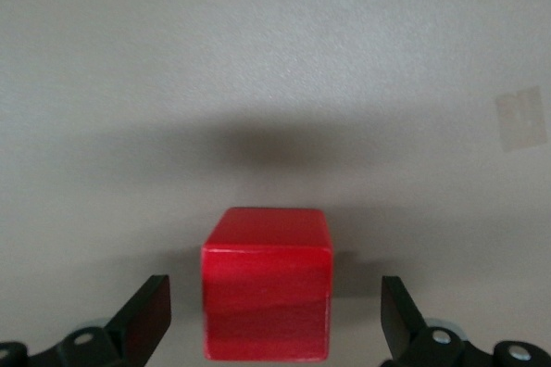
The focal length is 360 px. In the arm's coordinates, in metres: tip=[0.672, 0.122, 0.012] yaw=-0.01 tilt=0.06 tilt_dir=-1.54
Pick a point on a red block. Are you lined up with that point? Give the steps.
Red block: pixel (266, 256)
Going straight down, the gripper lands at: (276, 284)
Error right in the picture ~ -0.001 m
Error up in the picture ~ 0.028 m
Picture right, in the arm's axes = (cos(yaw), sin(yaw)) = (cos(-0.01), sin(-0.01)) = (1.000, -0.010)
Picture up, in the arm's axes = (-sin(yaw), cos(yaw)) = (0.010, 1.000)
Move = error right * picture right + error up * picture up = -0.001 * (1.000, -0.010) + 0.028 * (0.010, 1.000) = (-0.001, 0.028) m
Target = tip + move = (0.672, 0.122) + (-0.001, 0.028) = (0.671, 0.150) m
Length of the move = sqrt((-0.001)**2 + 0.028**2) = 0.028 m
Lined up (within 0.02 m)? 0.028 >= 0.02, so no
